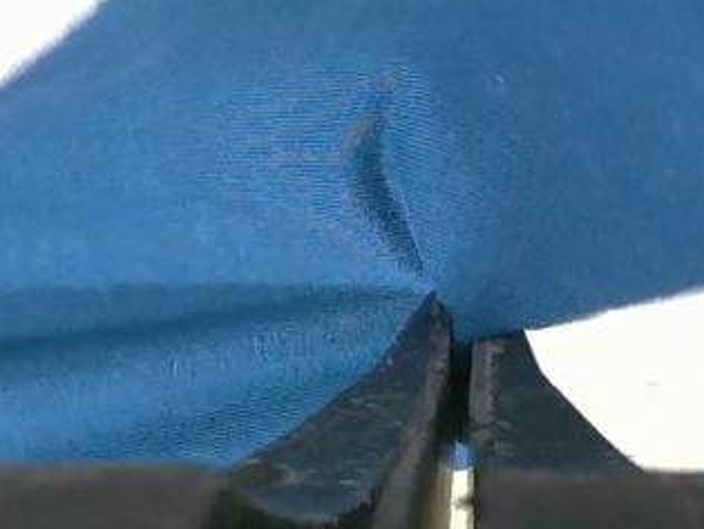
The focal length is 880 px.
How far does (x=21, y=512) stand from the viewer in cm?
3.7

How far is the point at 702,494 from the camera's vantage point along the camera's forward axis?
32mm

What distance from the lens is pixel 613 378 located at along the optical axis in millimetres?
339

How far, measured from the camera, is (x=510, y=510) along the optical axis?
3.4 centimetres

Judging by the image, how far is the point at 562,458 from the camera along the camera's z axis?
0.079 m

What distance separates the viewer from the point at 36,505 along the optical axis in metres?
0.037

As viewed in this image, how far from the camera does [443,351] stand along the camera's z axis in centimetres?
11.5

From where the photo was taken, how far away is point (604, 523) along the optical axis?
0.106ft
